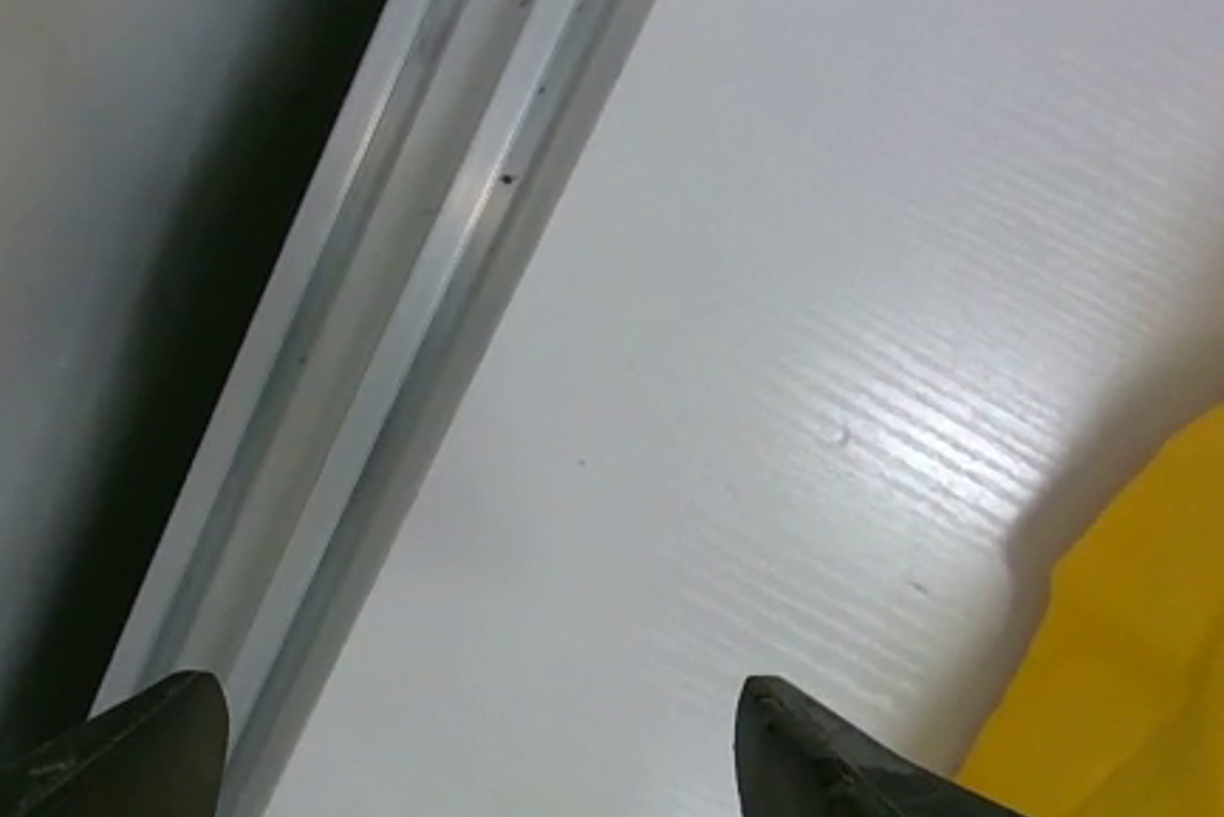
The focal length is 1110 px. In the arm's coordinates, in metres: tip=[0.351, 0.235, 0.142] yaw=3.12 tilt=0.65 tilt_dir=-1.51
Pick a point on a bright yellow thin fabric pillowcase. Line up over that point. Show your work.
Bright yellow thin fabric pillowcase: at (1202, 716)
Going straight down, the gripper lands at: (536, 508)
Gap right in the image: about 0.150 m
Gap up in the image: about -0.040 m
Image right, in the arm's axes = (cos(yaw), sin(yaw)) = (cos(3.12), sin(3.12)) = (-1.000, 0.022)
Image up, in the arm's axes = (-sin(yaw), cos(yaw)) = (-0.022, -1.000)
Move = gap right * image right + gap up * image up = 0.150 * (-1.000, 0.022) + (-0.040) * (-0.022, -1.000) = (-0.149, 0.043) m
Target = tip + move = (0.351, 0.235) + (-0.149, 0.043) = (0.202, 0.278) m
Length of the move = sqrt((-0.149)^2 + 0.043^2) = 0.155 m
Lined up before the move (within 0.02 m)? 0.155 >= 0.02, so no
